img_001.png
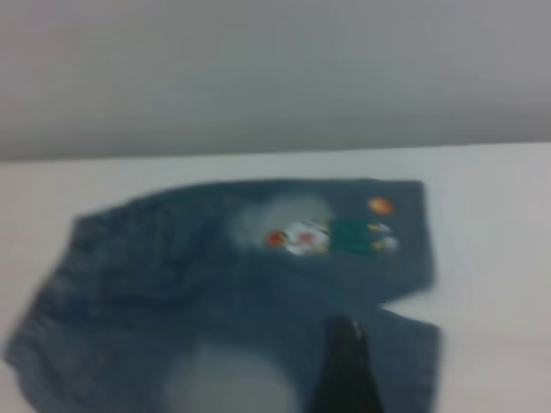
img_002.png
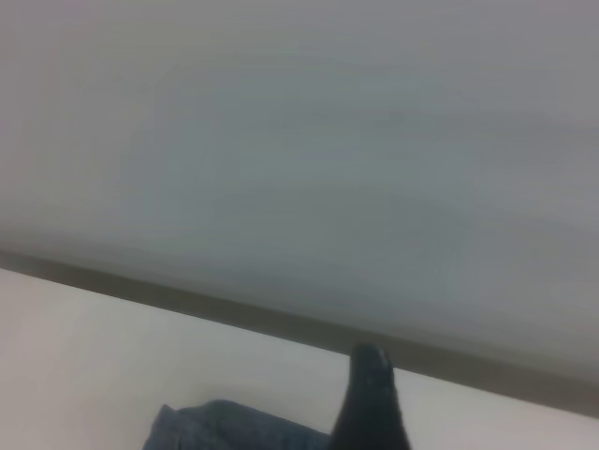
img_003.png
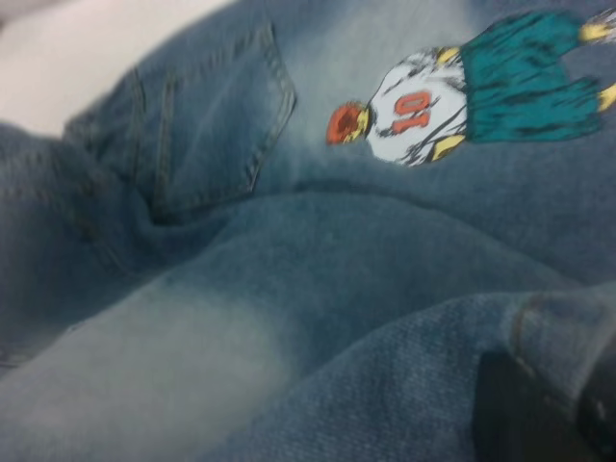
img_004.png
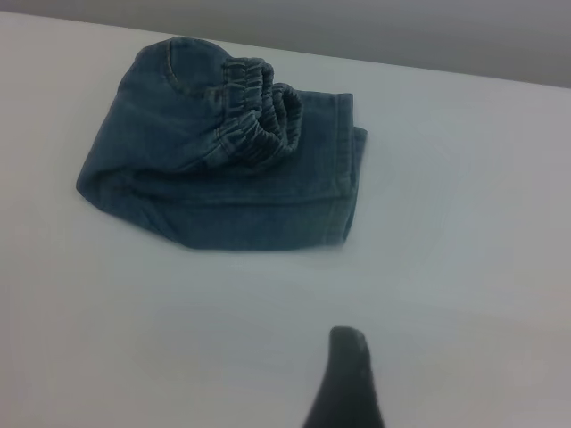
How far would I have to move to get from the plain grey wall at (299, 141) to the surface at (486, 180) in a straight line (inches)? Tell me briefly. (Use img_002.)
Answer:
Best guess: 6.7 inches.
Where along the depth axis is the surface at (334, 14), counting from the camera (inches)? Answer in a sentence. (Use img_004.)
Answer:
The depth is 31.8 inches.
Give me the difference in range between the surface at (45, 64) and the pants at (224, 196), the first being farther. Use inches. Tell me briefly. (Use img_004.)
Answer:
Something like 6.9 inches.
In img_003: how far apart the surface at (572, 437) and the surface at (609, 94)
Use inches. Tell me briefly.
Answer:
About 7.8 inches, straight-line.
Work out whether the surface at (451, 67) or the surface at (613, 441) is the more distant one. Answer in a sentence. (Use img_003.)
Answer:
The surface at (451, 67) is the more distant one.
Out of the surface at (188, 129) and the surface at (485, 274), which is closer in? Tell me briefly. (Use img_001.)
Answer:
Closer: the surface at (485, 274)
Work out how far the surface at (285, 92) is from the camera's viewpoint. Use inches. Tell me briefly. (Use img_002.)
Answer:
About 19.6 inches from the camera.
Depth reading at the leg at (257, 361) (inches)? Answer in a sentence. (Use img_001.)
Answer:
Its depth is about 23.0 inches.
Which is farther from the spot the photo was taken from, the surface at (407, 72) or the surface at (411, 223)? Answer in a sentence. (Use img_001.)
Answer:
The surface at (407, 72) lies farther out.
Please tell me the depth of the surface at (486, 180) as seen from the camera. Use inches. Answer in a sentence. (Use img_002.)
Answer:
I'd say 19.3 inches.
